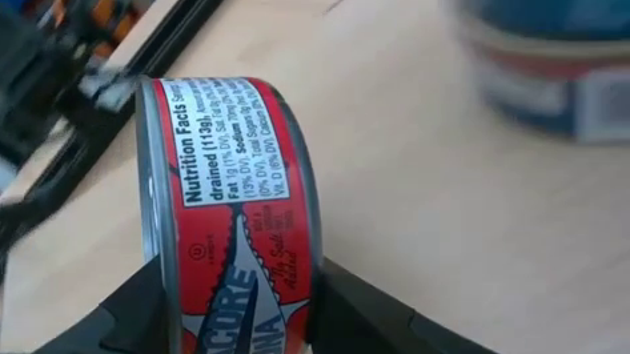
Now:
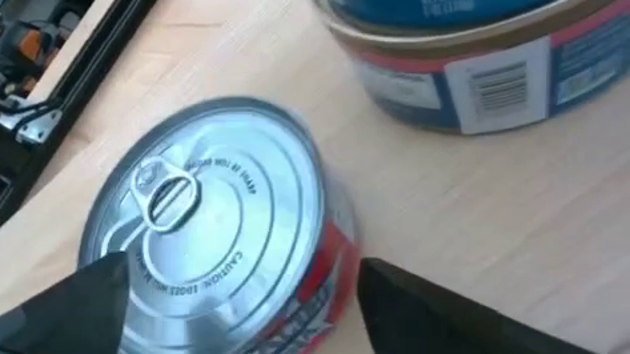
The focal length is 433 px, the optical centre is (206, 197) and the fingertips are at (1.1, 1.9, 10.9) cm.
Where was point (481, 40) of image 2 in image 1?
[627, 53]
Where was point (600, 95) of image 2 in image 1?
out of view
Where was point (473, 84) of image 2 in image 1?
[606, 94]
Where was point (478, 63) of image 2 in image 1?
[619, 76]
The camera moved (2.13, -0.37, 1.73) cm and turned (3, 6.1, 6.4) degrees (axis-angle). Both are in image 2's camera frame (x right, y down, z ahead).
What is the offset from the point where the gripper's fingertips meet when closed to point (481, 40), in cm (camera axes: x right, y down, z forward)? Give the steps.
Same point in image 1: (627, 53)
Lens distortion: small
With the camera's turn undone = (627, 53) rotated by (-3, -6.1, -6.4) degrees = (525, 50)
Shift in x = 525 - 481 = 44 px
Pixels from centre = 525 - 206 = 319 px
Depth = (focal length * move right - pixels from centre * move ahead) / shift = (433 * 2.13 - 319 * 1.73) / 44 = (922.29 - 551.87) / 44 = 370.42 / 44 = 8.4 cm
Right of the camera = (x - centre x) * depth / focal length = (481 - 206) * 8.4 / 433 = 5.3 cm
Down from the camera = (y - centre y) * depth / focal length = (40 - 197) * 8.4 / 433 = -3.0 cm
From the fingertips = (right, down, depth) - fingertips = (5.3, -3.0, 8.4) - (1.1, 1.9, 10.9) = (4.2, -4.9, -2.5) cm
Between the fingers? no
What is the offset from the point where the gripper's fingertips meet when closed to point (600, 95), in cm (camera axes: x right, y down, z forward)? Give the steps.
Same point in image 1: out of view, so can't triangulate
Estimated depth ≈ 10.9 cm
Right of the camera = (x - centre x) * depth / focal length = (600 - 206) * 10.9 / 433 = 9.9 cm
Down from the camera = (y - centre y) * depth / focal length = (95 - 197) * 10.9 / 433 = -2.6 cm
From the fingertips = (right, down, depth) - fingertips = (9.9, -2.6, 10.9) - (1.1, 1.9, 10.9) = (8.8, -4.5, 0.0) cm
Between the fingers? no
